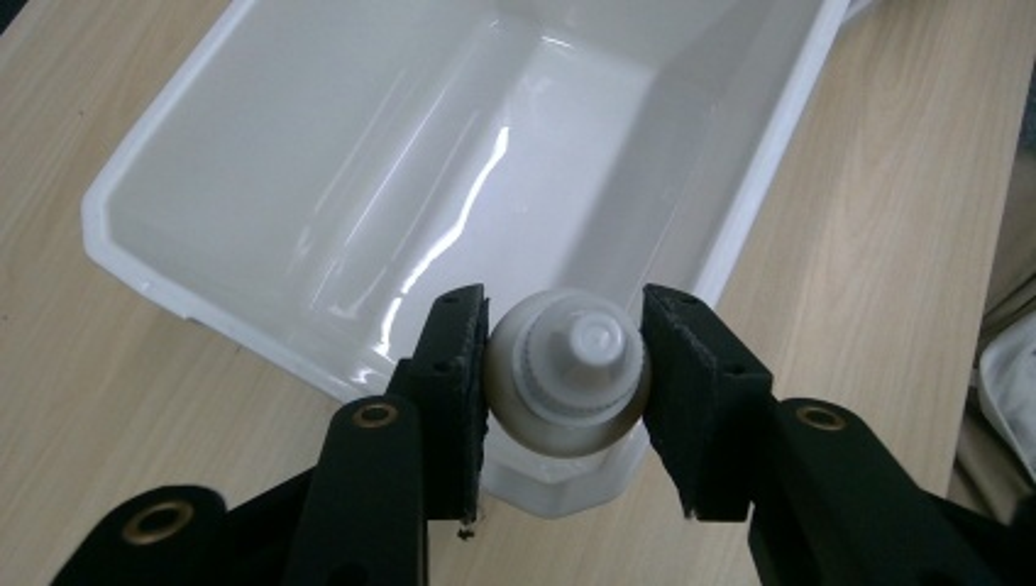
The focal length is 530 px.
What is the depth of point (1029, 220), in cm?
36.1
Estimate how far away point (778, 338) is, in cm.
26.6
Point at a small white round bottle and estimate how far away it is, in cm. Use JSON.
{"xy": [568, 367], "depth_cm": 8.0}
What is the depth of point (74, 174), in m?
0.318
